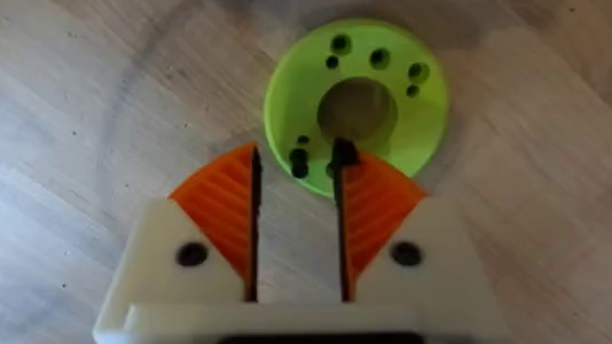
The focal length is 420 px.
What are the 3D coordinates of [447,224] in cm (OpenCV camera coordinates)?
(5.2, 1.9, 15.7)

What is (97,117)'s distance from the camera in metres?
0.214

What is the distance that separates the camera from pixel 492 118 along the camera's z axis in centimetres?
22.3

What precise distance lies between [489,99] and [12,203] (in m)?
0.267

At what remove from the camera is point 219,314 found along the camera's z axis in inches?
4.49

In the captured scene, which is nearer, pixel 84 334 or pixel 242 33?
pixel 242 33

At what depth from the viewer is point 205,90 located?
21.1 cm

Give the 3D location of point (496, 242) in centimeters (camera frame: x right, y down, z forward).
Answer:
(11.0, 4.1, 25.0)

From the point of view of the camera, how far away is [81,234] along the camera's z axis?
0.783ft

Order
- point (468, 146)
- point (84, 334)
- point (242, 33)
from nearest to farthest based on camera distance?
point (242, 33)
point (468, 146)
point (84, 334)

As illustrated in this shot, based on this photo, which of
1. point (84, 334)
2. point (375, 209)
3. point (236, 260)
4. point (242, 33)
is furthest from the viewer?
point (84, 334)

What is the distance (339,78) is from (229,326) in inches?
4.83

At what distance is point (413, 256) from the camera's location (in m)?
0.145

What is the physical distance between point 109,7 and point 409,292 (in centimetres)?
18.3

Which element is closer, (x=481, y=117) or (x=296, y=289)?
(x=481, y=117)

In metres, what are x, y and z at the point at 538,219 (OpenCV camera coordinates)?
(0.132, 0.027, 0.245)

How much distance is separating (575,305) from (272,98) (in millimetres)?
227

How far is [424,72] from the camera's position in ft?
0.644

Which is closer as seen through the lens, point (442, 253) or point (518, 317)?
point (442, 253)

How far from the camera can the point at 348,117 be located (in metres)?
0.216

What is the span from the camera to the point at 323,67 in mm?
191

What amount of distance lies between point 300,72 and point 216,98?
0.162 ft

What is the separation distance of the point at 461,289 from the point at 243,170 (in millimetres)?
94
